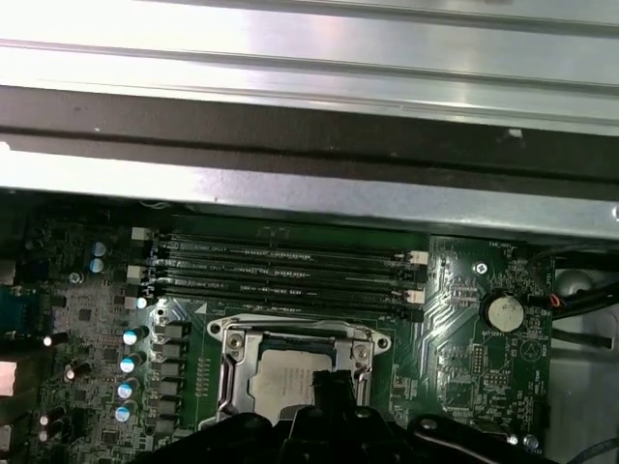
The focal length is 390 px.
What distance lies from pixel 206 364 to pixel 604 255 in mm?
250

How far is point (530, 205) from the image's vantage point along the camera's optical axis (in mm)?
67

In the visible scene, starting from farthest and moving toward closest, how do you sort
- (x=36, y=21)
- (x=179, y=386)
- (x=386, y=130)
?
1. (x=36, y=21)
2. (x=179, y=386)
3. (x=386, y=130)

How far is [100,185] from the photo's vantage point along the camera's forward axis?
69 millimetres

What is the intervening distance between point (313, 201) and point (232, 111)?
0.071 feet

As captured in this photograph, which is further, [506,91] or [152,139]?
[506,91]

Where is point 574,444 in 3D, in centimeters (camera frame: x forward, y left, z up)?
(22.7, -16.0, -12.4)

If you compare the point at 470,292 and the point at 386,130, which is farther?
the point at 470,292

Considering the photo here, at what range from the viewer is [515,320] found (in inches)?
8.34

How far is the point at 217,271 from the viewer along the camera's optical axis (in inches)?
8.54

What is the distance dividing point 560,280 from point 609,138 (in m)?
0.20

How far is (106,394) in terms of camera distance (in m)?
0.21

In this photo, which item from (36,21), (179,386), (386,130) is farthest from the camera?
(36,21)

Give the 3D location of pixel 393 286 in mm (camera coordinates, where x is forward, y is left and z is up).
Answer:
(214, -47, -28)

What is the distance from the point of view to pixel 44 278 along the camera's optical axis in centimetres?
21.5

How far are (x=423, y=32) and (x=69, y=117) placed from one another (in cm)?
23.3

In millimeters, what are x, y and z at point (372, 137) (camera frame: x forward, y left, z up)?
(67, -11, 17)

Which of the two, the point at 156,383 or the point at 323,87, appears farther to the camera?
the point at 323,87

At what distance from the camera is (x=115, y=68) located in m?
0.24

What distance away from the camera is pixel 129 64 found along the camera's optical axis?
239 millimetres

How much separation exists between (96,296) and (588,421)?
300 mm

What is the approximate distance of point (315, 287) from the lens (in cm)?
21.6

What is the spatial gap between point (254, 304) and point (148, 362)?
0.225 feet
